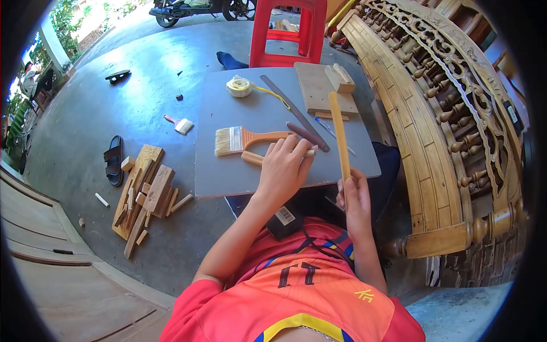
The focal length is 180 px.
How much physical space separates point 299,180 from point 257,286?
0.22 m

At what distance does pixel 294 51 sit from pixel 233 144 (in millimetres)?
959

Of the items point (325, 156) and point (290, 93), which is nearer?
point (325, 156)

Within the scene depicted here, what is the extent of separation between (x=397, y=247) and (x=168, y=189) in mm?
803

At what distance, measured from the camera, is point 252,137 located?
0.39 m

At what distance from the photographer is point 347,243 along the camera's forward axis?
0.38 m

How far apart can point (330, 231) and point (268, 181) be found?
0.20m

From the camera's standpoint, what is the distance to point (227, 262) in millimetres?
309

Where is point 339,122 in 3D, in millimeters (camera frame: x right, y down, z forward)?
(123, -87, 283)

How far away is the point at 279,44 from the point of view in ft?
3.25

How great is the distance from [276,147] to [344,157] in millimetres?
129

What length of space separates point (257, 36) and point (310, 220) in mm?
730

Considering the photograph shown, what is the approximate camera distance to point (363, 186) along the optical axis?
1.034 ft

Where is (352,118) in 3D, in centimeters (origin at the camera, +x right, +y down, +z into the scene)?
(23.4, -15.2, 44.4)

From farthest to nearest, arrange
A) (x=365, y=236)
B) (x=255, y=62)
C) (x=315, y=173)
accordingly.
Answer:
(x=255, y=62)
(x=315, y=173)
(x=365, y=236)

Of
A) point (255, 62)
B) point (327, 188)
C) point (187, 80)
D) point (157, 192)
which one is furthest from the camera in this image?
point (187, 80)

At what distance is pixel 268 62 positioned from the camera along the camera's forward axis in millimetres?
686

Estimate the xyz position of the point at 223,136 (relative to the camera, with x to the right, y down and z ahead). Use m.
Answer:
(-0.105, -0.079, 0.386)

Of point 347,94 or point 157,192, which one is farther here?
point 157,192

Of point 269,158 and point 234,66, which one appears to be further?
point 234,66

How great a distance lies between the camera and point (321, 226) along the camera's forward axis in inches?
15.10

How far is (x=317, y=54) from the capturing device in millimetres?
649

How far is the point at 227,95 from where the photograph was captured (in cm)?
44.3
